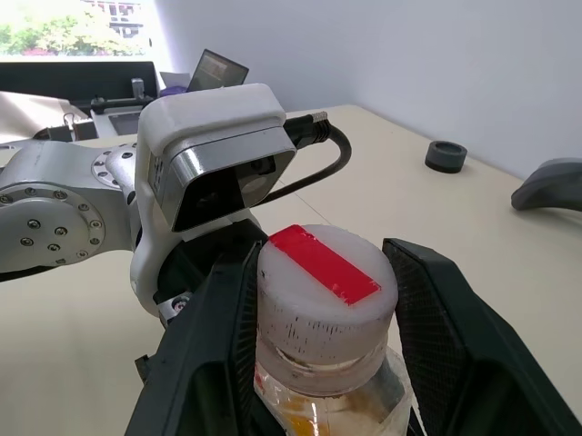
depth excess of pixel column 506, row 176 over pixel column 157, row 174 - 48.2 centimetres
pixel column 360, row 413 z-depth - 10.6 centimetres
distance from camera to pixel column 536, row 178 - 45.9 centimetres
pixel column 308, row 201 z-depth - 48.8 centimetres
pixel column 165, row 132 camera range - 10.2 centimetres
